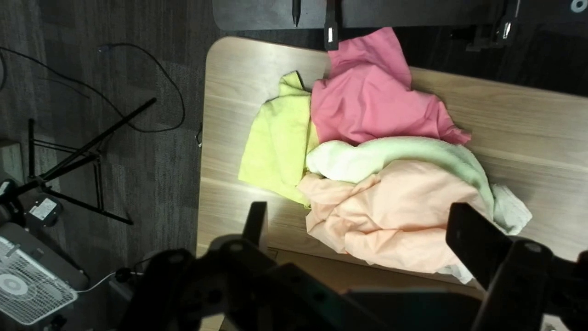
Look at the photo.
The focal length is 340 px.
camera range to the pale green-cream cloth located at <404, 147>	540 millimetres.
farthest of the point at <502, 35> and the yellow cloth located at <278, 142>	The yellow cloth located at <278, 142>.
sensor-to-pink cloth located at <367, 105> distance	550 millimetres.
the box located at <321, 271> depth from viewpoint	680 millimetres.
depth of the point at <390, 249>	558 millimetres.
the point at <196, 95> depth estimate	1445 millimetres.
